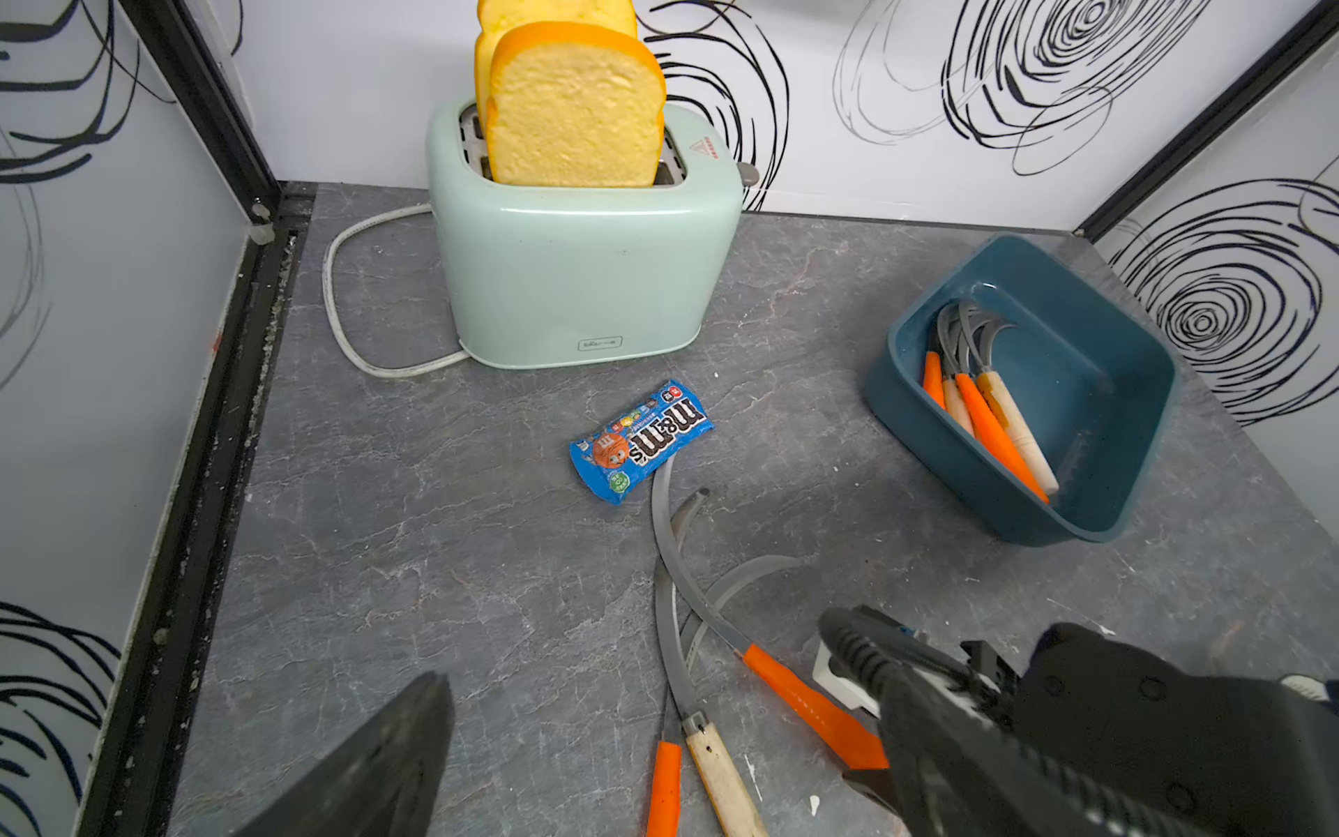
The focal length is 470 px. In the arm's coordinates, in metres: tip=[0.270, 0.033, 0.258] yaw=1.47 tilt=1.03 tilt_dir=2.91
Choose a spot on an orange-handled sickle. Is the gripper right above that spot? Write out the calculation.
Orange-handled sickle: pixel (667, 786)
Where the gripper would land: (584, 716)
Offset right in the picture ~ 0.053 m
Offset up in the picture ~ -0.035 m
Picture right, in the arm's axes = (cos(yaw), sin(yaw)) = (cos(1.47), sin(1.47)) = (0.101, 0.995)
Picture up, in the arm's axes = (-sin(yaw), cos(yaw)) = (-0.995, 0.101)
Move = offset right * picture right + offset up * picture up = 0.053 * (0.101, 0.995) + (-0.035) * (-0.995, 0.101) = (0.040, 0.049) m
Goal = tip + move = (0.270, 0.033) + (0.040, 0.049) = (0.310, 0.082) m
Length of the move = sqrt(0.040**2 + 0.049**2) = 0.063 m
Lined up (within 0.02 m)? 0.063 >= 0.02, so no
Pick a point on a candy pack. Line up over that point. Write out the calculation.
Candy pack: pixel (616, 457)
Where the gripper would land: (584, 716)
Offset right in the picture ~ 0.011 m
Offset up in the picture ~ 0.172 m
Picture right, in the arm's axes = (cos(yaw), sin(yaw)) = (cos(1.47), sin(1.47)) = (0.101, 0.995)
Picture up, in the arm's axes = (-sin(yaw), cos(yaw)) = (-0.995, 0.101)
Move = offset right * picture right + offset up * picture up = 0.011 * (0.101, 0.995) + 0.172 * (-0.995, 0.101) = (-0.170, 0.028) m
Goal = tip + move = (0.270, 0.033) + (-0.170, 0.028) = (0.100, 0.061) m
Length of the move = sqrt((-0.170)**2 + 0.028**2) = 0.172 m
Lined up to begin with (within 0.02 m)? 0.172 >= 0.02, so no
